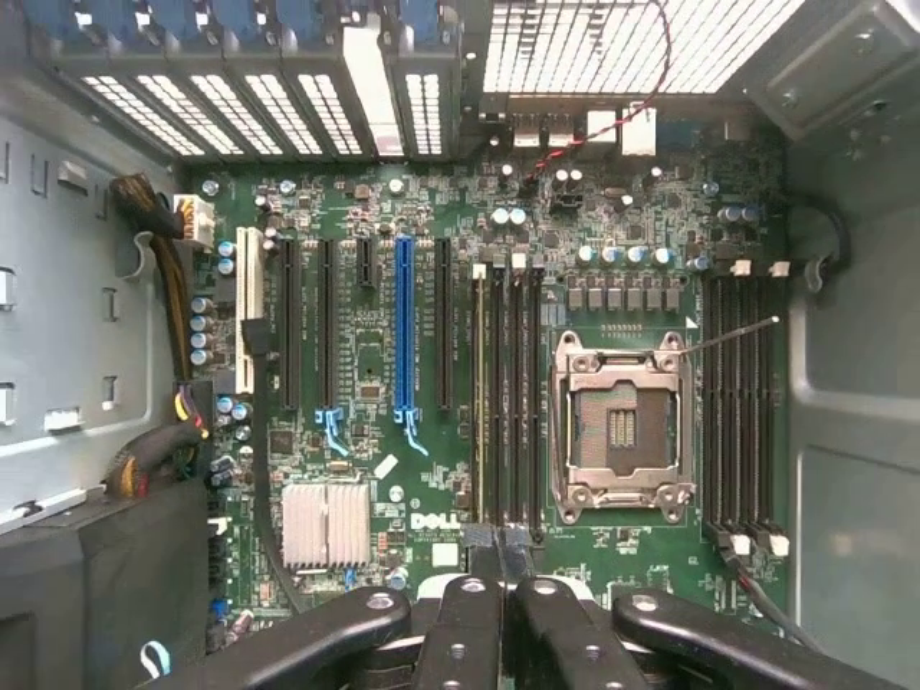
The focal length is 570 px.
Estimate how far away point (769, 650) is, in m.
0.085
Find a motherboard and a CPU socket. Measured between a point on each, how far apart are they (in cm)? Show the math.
Motherboard: at (486, 324), depth ≈ 30.3 cm
CPU socket: at (621, 410), depth ≈ 30.3 cm
Difference in the image plane ≈ 8.6 cm
Depth difference = 30.3 - 30.3 = 0.0 cm
Straight-line distance = √(difference in the image plane² + depth difference²) = √(8.6² + 0.0²) = 8.6 cm
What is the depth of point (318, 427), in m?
0.304
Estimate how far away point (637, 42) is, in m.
0.225
